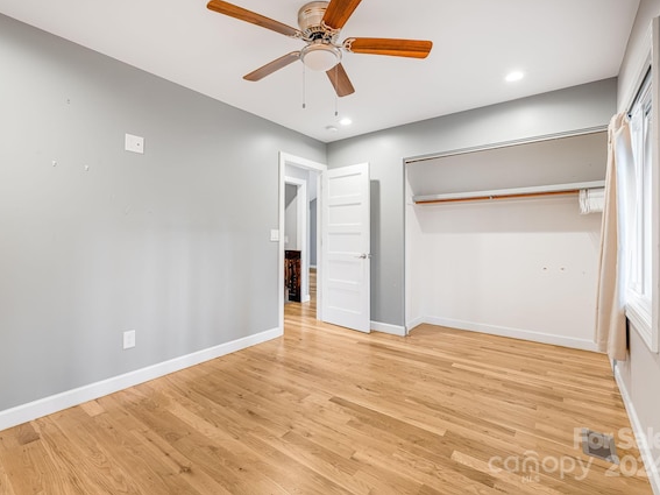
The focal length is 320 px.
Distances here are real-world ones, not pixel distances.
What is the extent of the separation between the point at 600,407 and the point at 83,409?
358cm

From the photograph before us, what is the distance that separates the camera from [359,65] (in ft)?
8.37

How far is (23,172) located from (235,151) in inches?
68.2

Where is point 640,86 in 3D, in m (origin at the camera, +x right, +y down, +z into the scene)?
(1.81, -0.94, 1.92)

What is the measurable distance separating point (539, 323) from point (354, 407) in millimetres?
2624

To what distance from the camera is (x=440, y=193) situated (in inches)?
167

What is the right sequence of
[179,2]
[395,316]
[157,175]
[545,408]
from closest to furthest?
1. [179,2]
2. [545,408]
3. [157,175]
4. [395,316]

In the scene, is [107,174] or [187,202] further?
[187,202]

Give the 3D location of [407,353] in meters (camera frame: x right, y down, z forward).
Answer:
(0.80, 1.09, 3.31)

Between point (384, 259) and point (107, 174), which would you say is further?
point (384, 259)

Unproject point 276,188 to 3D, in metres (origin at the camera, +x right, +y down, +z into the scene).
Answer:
(-0.64, -0.71, 3.81)

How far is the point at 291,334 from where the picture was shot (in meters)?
3.92

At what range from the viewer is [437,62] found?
2525mm

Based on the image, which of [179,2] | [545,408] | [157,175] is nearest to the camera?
[179,2]

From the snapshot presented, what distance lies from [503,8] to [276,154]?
2.53 meters

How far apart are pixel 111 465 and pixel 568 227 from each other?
4.36 meters

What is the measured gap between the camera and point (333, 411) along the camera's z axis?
2185 millimetres

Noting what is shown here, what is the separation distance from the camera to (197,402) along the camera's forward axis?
7.51ft

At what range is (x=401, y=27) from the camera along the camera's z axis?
213cm

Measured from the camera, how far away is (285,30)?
177cm

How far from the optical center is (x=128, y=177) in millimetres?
2510

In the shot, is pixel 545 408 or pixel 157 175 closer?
pixel 545 408

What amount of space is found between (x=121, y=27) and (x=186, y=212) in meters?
1.41
